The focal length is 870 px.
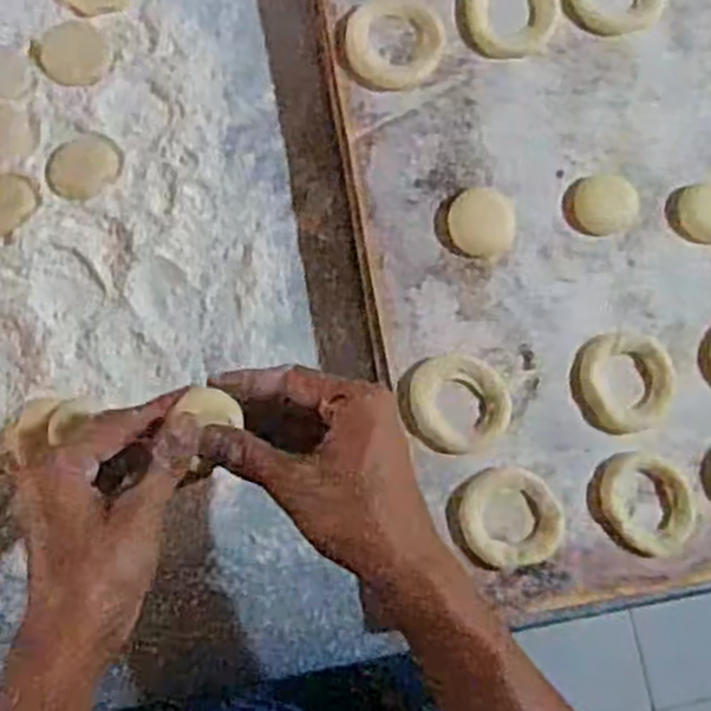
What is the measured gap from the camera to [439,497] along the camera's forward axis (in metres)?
0.513

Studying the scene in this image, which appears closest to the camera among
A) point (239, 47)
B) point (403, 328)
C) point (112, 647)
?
point (112, 647)

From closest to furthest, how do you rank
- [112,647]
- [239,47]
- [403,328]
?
[112,647]
[403,328]
[239,47]

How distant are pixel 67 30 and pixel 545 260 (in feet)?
1.135

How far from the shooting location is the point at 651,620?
1.465 metres

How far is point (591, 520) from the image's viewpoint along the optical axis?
52.8 cm

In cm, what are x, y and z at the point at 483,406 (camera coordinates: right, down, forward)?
(7.6, 3.1, 52.7)

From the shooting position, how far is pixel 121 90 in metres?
0.565

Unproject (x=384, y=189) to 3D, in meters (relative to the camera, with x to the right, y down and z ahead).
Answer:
(0.017, -0.103, 0.546)

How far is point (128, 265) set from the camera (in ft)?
1.788

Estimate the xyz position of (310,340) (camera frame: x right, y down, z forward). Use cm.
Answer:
(-3.0, -0.9, 56.1)

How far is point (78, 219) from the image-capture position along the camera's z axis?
0.537 meters

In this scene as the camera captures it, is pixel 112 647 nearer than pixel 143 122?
Yes

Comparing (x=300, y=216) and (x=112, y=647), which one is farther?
(x=300, y=216)

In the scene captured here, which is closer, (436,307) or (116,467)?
(116,467)

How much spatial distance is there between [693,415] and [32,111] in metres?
0.458

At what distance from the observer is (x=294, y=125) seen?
59.0 cm

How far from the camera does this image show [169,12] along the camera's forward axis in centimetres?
58.7

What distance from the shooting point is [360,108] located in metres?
0.555

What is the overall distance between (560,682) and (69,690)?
1.267 meters

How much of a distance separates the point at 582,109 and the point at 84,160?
12.75 inches

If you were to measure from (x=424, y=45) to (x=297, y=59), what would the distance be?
90mm

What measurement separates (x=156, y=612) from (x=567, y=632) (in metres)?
1.124
